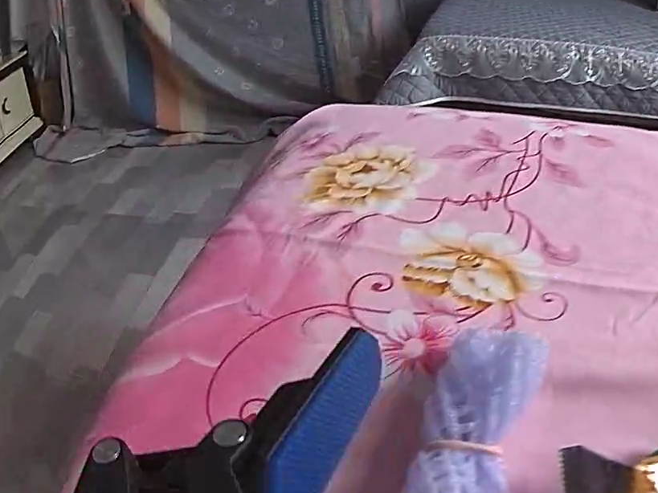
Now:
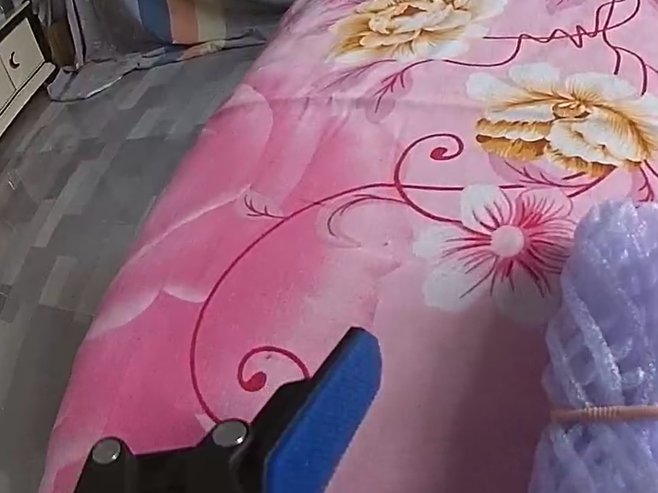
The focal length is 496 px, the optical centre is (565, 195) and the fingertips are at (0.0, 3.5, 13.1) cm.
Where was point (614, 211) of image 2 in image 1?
[473, 334]
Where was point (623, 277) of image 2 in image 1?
[473, 373]
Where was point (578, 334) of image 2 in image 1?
[439, 401]
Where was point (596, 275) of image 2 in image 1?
[456, 370]
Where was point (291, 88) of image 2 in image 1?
[276, 224]
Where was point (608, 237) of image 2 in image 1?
[468, 349]
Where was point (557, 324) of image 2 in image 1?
[431, 396]
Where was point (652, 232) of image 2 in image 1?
[495, 348]
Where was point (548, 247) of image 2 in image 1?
[439, 353]
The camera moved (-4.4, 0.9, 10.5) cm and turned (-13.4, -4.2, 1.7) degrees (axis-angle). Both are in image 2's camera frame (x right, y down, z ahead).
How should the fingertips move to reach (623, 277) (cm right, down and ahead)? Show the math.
In image 1: (473, 373)
Lens distortion: too large to triangulate
Estimated depth ~ 13.8 cm
Right of the camera = (x - centre x) * depth / focal length = (623 - 565) * 13.8 / 496 = 1.6 cm
Down from the camera = (y - centre y) * depth / focal length = (277 - 195) * 13.8 / 496 = 2.3 cm
Offset = (right, down, depth) - fingertips = (1.6, 2.3, 13.8) - (0.0, 3.5, 13.1) = (1.6, -1.2, 0.7) cm
Would the fingertips close on that exact spot? maybe
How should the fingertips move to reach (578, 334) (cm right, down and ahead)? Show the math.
In image 1: (439, 401)
Lens distortion: too large to triangulate
Estimated depth ~ 13.0 cm
Right of the camera = (x - centre x) * depth / focal length = (578 - 565) * 13.0 / 496 = 0.3 cm
Down from the camera = (y - centre y) * depth / focal length = (334 - 195) * 13.0 / 496 = 3.6 cm
Offset = (right, down, depth) - fingertips = (0.3, 3.6, 13.0) - (0.0, 3.5, 13.1) = (0.3, 0.1, -0.1) cm
Would the fingertips close on that exact spot? yes
